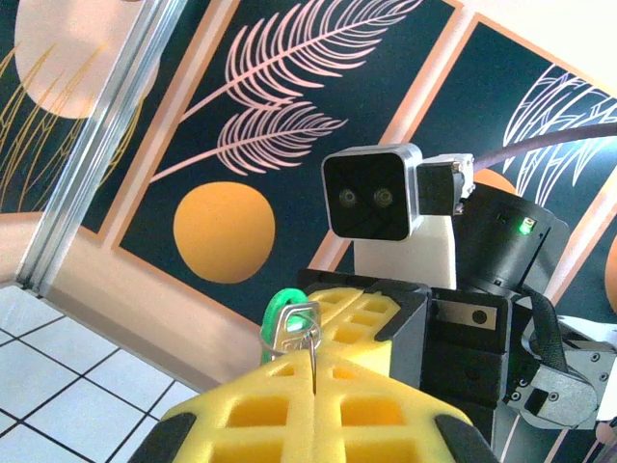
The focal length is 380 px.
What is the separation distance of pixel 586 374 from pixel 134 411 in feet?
1.63

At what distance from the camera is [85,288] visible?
681mm

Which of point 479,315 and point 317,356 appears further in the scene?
point 479,315

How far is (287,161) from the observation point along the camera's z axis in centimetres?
63.7

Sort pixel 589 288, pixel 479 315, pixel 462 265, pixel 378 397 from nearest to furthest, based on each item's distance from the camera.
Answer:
pixel 378 397 → pixel 479 315 → pixel 462 265 → pixel 589 288

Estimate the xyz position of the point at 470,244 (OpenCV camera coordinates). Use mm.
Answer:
(98, 6, 226)

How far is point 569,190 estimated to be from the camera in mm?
615

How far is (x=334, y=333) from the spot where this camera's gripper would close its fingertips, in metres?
0.04

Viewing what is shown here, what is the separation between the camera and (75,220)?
25.90 inches

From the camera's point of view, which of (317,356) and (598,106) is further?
(598,106)

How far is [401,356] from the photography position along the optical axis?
12.7 cm

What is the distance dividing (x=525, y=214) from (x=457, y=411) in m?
0.19

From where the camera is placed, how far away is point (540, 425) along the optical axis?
235 mm

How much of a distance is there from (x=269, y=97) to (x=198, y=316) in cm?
39.6

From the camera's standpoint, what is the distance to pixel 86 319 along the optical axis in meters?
0.65

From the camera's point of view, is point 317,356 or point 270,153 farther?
point 270,153

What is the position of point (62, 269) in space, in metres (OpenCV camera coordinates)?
(-0.439, 0.065, 0.679)

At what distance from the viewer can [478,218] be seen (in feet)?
0.74

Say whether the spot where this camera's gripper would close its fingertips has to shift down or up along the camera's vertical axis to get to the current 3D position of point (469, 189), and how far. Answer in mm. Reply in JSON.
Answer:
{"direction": "up", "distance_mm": 55}

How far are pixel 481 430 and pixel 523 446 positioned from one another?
0.67 m

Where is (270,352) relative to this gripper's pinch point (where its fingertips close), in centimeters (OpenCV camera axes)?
(-1.2, 0.0, 1.6)

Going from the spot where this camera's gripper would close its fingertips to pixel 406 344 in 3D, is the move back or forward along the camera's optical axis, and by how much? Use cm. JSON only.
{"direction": "forward", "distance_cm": 3.7}

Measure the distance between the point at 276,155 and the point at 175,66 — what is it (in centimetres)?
22.3

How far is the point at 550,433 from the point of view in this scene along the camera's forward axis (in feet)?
2.16

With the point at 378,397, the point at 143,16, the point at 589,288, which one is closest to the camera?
the point at 378,397

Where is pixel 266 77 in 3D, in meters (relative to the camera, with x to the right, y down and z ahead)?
(-0.066, -0.256, 0.623)

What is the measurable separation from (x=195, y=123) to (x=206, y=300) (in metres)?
0.30
